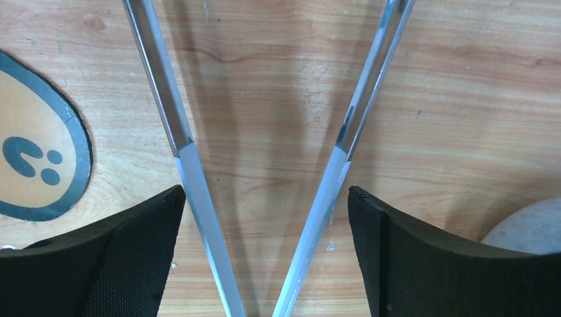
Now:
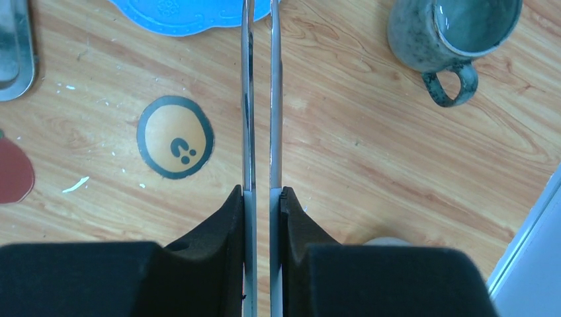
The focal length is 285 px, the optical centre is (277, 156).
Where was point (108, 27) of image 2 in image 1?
out of view
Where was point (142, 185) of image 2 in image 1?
[11, 247]
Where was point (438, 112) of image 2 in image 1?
out of view
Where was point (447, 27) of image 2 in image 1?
out of view
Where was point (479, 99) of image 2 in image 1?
out of view
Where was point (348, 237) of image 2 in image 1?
[452, 219]
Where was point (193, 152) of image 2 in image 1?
[56, 158]
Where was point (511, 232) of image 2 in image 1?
out of view
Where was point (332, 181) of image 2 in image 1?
[377, 114]
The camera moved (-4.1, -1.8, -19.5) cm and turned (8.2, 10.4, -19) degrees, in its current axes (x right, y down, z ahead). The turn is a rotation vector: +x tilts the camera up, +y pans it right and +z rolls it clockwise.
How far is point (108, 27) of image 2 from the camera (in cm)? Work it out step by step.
Match in image 1: out of view, so can't triangulate
Depth ≈ 28.5 cm
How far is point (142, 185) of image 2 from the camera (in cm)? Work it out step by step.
Match in image 1: (11, 247)
Lens distortion: small
With the camera's turn undone = (11, 247) rotated by (-8.2, -10.4, 19) degrees = (-151, 191)
Parallax in x = -151 - 142 = -293 px
Pixels from centre = -151 - 277 = -428 px
Depth = (focal length × move right - pixels from centre × move ahead) / parallax = (285 × (-4.1) - (-428) × (-19.5)) / (-293) = (-1168.5 - 8346) / (-293) = -9514.5 / (-293) = 32.5 cm
